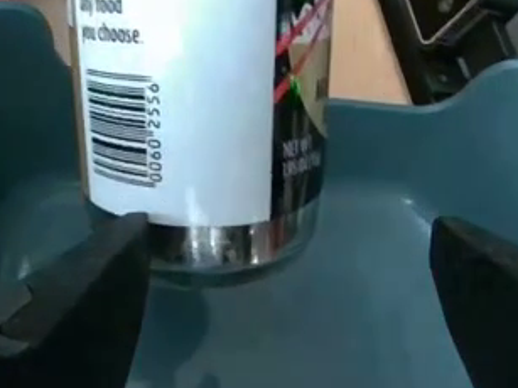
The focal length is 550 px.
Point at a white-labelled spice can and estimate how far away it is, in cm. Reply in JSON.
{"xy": [188, 37], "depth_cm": 9.3}
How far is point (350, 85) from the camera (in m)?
0.266
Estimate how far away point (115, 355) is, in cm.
8.5
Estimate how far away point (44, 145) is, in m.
0.175
